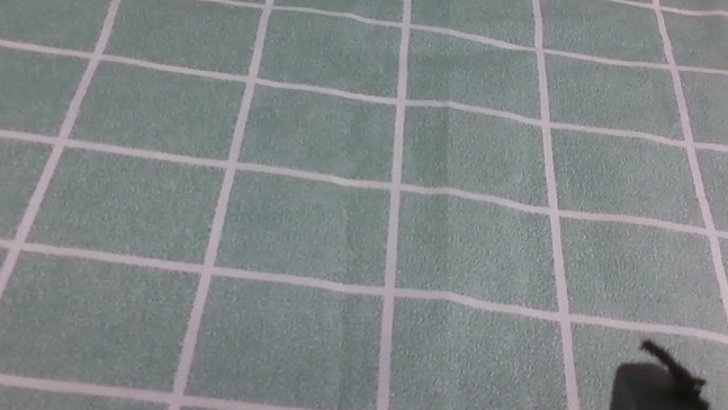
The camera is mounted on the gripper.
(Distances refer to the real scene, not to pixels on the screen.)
dist the point at (309, 341) to the point at (187, 301) - 0.033 m.
the point at (187, 301) range from camera - 0.259 m.
farther of the point at (397, 383) and the point at (684, 196) - The point at (684, 196).
dist the point at (684, 196) to the point at (326, 264) - 0.118 m.
distance from the point at (397, 383) to the point at (71, 288) - 0.085 m.
the point at (309, 341) z-depth - 0.256 m.
